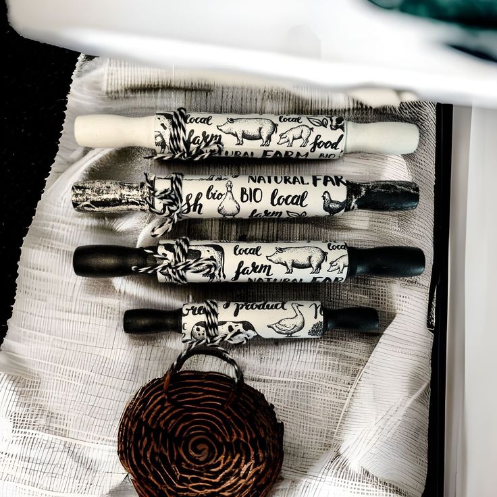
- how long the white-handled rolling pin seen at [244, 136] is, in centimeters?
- Probably 17.7 cm.
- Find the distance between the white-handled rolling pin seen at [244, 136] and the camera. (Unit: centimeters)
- Somewhere near 36.1 cm.
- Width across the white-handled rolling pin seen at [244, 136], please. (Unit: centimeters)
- Probably around 2.2 cm.
